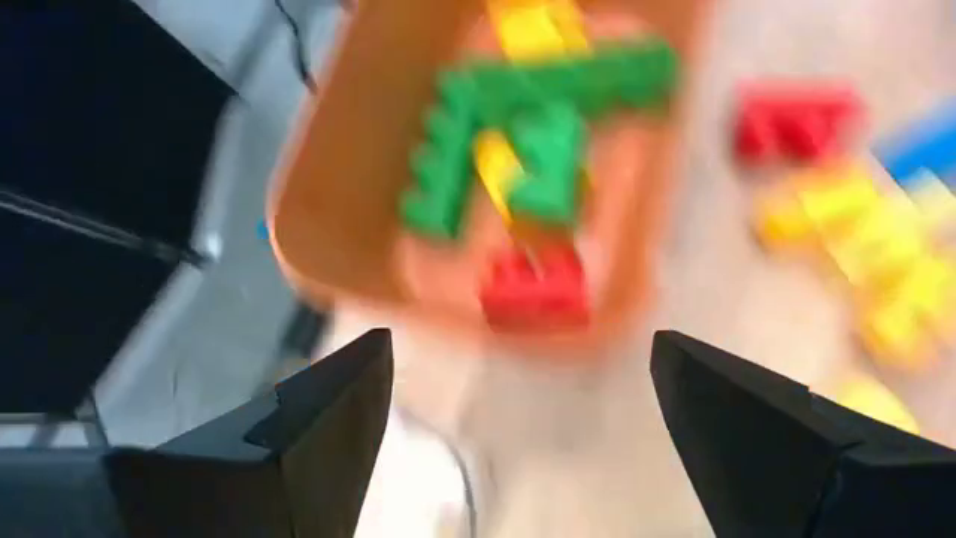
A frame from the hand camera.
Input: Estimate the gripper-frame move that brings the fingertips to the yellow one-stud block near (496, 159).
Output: Left by 0.2 centimeters / up by 1.9 centimeters / forward by 21.4 centimeters
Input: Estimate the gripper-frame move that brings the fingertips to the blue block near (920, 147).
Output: Right by 24.6 centimeters / up by 2.9 centimeters / forward by 19.4 centimeters
